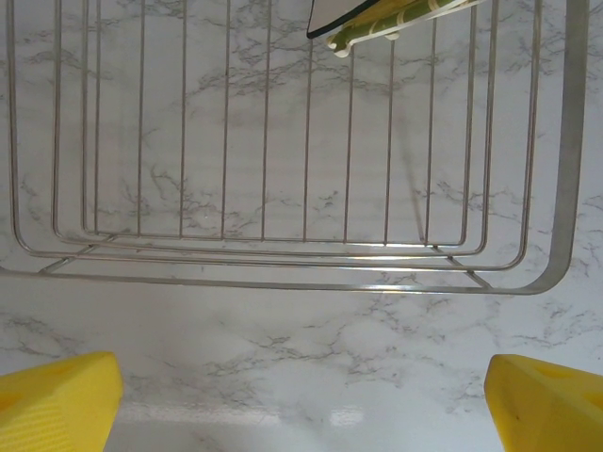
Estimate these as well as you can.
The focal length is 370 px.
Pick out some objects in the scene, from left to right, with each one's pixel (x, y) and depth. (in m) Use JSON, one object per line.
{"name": "metal wire basket", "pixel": [190, 142], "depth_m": 0.291}
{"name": "green and white cloth", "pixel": [353, 32], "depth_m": 0.236}

